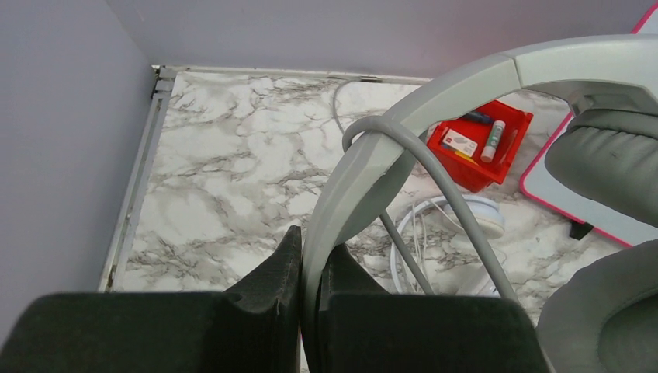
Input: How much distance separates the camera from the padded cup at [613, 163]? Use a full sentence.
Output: The z-distance from the camera to the padded cup at [613, 163] is 9.2 cm.
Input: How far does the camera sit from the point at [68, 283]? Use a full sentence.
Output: The point at [68, 283] lies at roughly 47.3 cm from the camera.
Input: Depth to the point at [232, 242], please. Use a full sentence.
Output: The point at [232, 242] sits 52.6 cm from the camera.
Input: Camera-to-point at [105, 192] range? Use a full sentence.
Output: In this image, the depth of the point at [105, 192] is roughly 54.1 cm.
